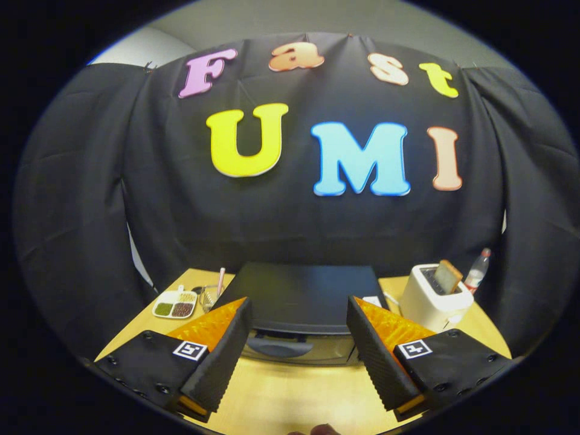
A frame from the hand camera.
[INFO] distance point column 312, row 125 to point column 298, row 161 (cm): 15.6
[INFO] spatial distance point column 236, row 263 to point column 206, row 344 (cm): 72.9
[INFO] est. distance point column 383, row 347 to point column 196, row 295 (cm): 62.9
[INFO] further back: point column 383, row 347 or point column 196, row 295: point column 196, row 295
[INFO] nearest pick (point column 206, row 344, point column 236, row 263): point column 206, row 344
[INFO] point column 312, row 125 depth (from camera) (cm): 59.9
